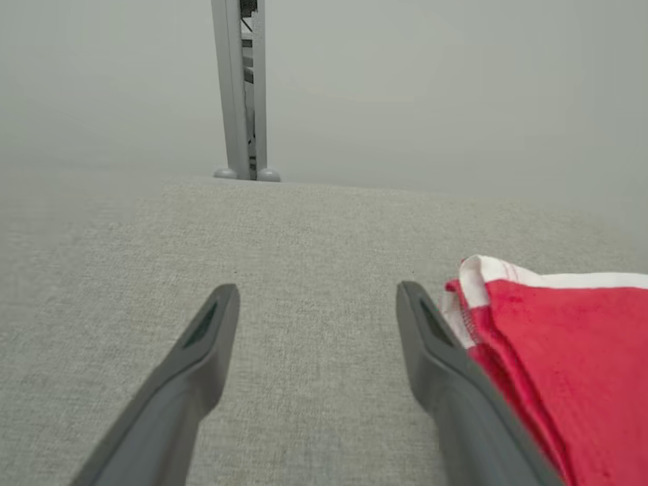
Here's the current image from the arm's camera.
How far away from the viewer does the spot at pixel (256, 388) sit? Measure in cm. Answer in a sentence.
The spot at pixel (256, 388) is at a depth of 18.3cm.
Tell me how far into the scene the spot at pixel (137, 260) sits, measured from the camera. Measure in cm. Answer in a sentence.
The distance from the camera to the spot at pixel (137, 260) is 25.2cm.
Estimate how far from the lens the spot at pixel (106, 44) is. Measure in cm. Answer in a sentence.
The spot at pixel (106, 44) is at a depth of 54.9cm.
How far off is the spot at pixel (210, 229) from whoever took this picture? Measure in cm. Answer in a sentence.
The spot at pixel (210, 229) lies at roughly 29.1cm from the camera.
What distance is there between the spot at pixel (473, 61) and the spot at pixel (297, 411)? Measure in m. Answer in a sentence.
The actual distance between the spot at pixel (473, 61) and the spot at pixel (297, 411) is close to 0.561m.
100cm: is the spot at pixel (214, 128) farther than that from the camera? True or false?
false
